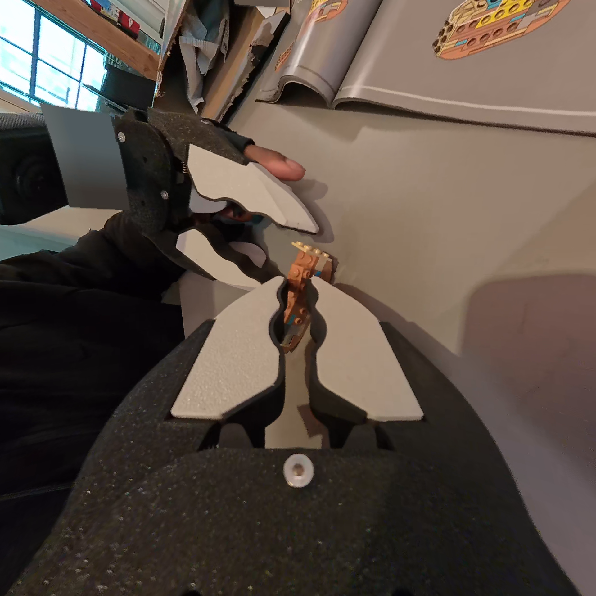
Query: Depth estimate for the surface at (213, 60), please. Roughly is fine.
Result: 0.42 m
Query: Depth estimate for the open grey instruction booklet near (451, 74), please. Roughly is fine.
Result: 0.13 m
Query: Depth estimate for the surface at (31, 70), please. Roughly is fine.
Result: 3.58 m
